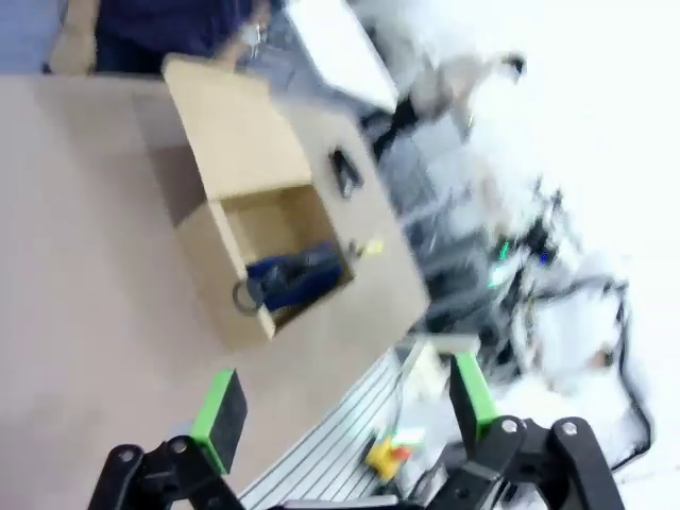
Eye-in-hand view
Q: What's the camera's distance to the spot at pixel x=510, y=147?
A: The z-distance from the camera to the spot at pixel x=510, y=147 is 359.5 centimeters.
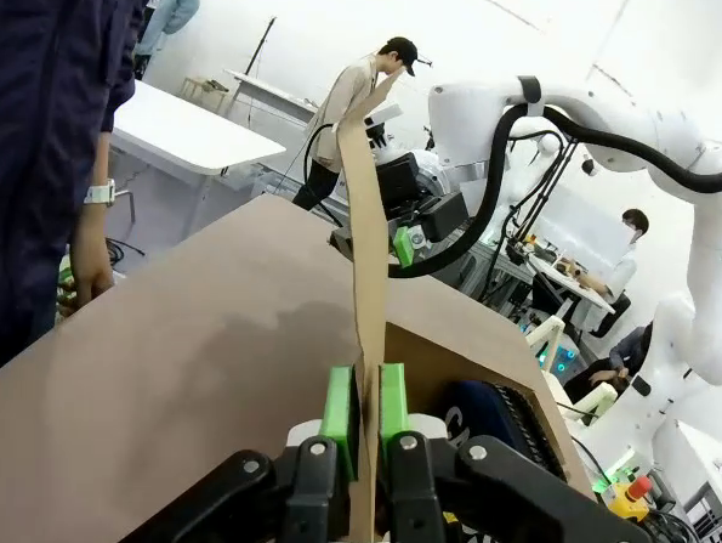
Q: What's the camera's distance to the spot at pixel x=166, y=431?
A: The z-distance from the camera to the spot at pixel x=166, y=431 is 27.2 centimeters.
